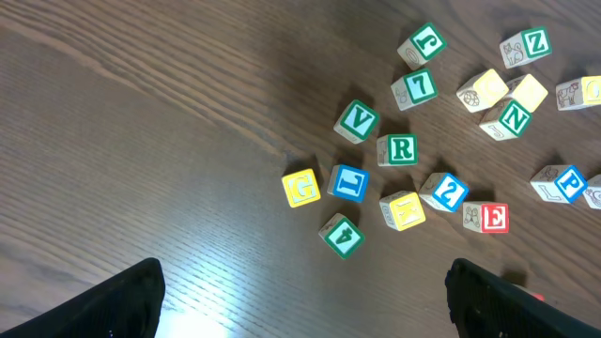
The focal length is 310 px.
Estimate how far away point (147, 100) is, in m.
0.30
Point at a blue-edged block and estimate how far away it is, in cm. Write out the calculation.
Location: (349, 178)
Edge pixels: (331, 178), (366, 187)
Apparent size = √((366 − 331)² + (187 − 178)²) = 36 px
Physical size ≈ 3.5 cm
Depth = focal length × physical size ÷ apparent size = 310 × 3.5 ÷ 36 = 30.1 cm
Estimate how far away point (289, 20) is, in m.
0.32
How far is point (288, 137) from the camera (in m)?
0.32
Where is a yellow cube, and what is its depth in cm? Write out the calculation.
Location: (299, 182)
Edge pixels: (285, 193), (317, 183)
Apparent size = √((317 − 285)² + (193 − 183)²) = 34 px
Physical size ≈ 3.1 cm
Depth = focal length × physical size ÷ apparent size = 310 × 3.1 ÷ 34 = 28.3 cm
